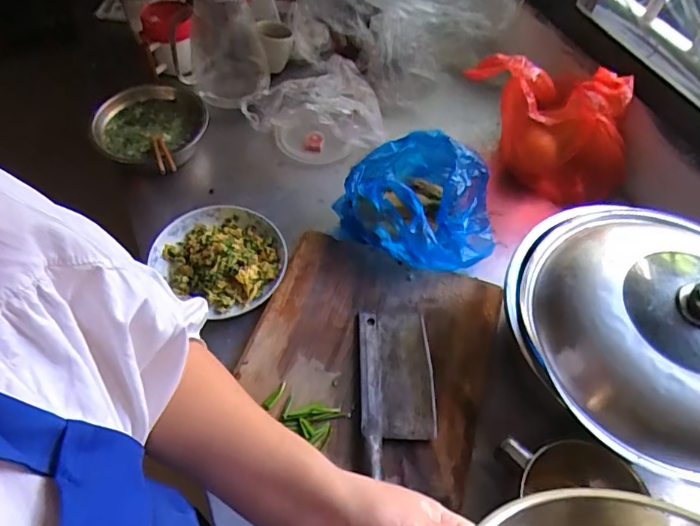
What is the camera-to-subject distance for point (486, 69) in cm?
81.9

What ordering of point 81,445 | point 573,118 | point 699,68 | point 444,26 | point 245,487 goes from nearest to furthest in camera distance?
point 81,445 → point 245,487 → point 573,118 → point 699,68 → point 444,26

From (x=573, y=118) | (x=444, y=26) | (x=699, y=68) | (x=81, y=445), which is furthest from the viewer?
(x=444, y=26)

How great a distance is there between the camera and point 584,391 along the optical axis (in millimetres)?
594

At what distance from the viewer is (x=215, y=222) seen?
2.588ft

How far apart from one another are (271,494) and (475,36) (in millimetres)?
1035

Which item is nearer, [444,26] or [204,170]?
[204,170]

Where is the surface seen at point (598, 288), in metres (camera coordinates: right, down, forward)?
(0.280, 0.029, 0.563)

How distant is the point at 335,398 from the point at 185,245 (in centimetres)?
32.2

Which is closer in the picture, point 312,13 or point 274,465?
point 274,465

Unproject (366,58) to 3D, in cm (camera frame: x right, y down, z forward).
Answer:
(3.3, -41.6, 101.6)

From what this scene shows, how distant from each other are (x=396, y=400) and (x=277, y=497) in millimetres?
335

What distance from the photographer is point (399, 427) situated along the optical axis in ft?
2.004

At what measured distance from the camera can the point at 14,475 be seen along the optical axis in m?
0.208

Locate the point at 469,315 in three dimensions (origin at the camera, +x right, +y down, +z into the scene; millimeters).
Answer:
(170, 74, 707)

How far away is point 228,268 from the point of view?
708 mm

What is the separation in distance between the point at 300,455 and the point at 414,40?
895 millimetres

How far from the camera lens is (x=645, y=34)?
2.967ft

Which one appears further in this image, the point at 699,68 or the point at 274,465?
the point at 699,68

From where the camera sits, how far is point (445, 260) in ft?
2.426

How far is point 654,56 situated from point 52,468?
41.57 inches

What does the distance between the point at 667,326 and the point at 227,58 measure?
88.5 cm

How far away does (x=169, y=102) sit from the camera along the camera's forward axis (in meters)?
0.891
